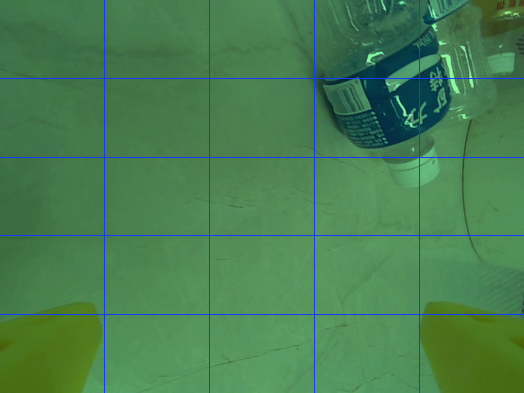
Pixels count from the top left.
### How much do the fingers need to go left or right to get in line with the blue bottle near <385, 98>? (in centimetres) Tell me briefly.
6 centimetres to the right, roughly.

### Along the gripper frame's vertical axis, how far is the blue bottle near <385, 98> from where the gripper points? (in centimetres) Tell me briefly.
5 centimetres up relative to the gripper axis.

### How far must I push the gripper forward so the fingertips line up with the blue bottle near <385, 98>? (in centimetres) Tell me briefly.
It's 10 centimetres.

